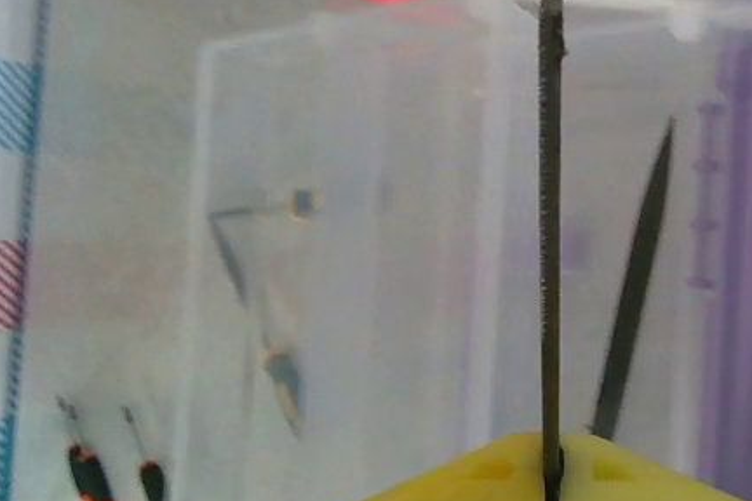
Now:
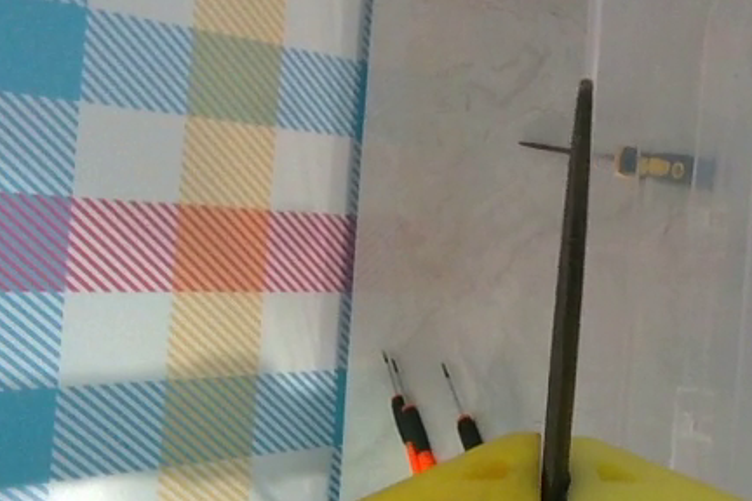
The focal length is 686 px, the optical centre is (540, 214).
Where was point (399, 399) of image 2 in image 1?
[76, 448]
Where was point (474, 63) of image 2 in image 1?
[160, 87]
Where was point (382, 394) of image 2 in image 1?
[57, 443]
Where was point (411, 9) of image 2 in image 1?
[93, 18]
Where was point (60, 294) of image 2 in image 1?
out of view
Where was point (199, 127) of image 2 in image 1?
out of view
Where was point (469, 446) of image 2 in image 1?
[151, 493]
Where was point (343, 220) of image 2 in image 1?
[13, 245]
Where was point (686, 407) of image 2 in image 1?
[353, 439]
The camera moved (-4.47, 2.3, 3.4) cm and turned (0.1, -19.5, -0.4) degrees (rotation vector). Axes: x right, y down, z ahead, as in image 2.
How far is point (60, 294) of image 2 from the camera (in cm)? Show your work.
In image 1: out of view, so can't triangulate
Depth ≈ 61.6 cm
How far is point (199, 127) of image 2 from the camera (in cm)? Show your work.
In image 1: out of view, so can't triangulate
Depth ≈ 67.8 cm
